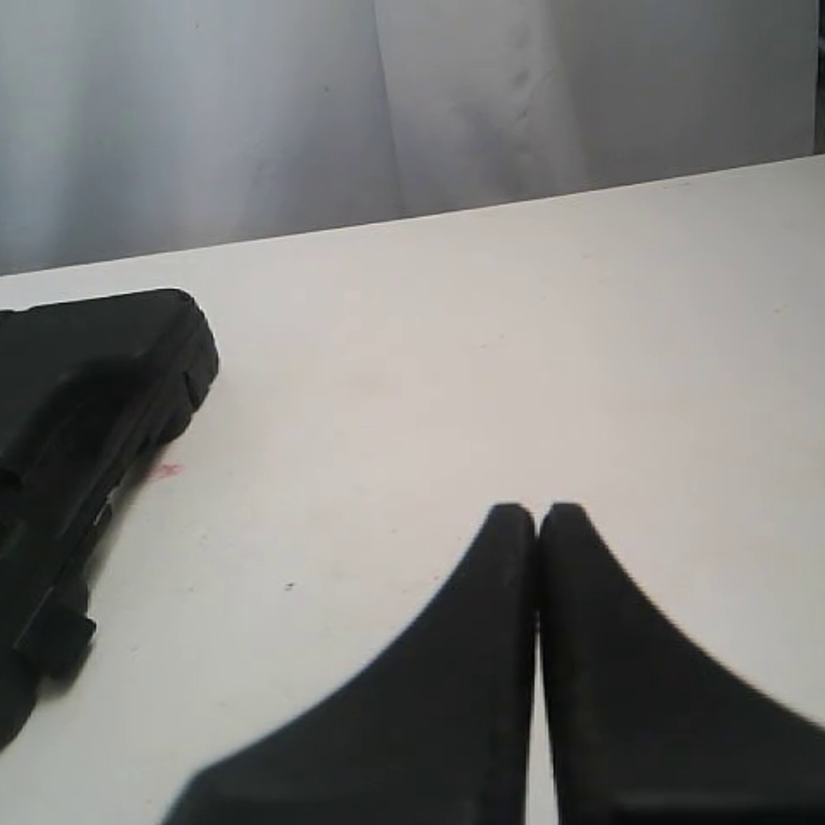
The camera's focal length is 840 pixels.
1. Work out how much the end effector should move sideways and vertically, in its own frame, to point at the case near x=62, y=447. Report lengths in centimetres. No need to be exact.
22 centimetres to the left; 10 centimetres down
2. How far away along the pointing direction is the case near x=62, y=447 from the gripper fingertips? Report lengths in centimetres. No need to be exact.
28 centimetres
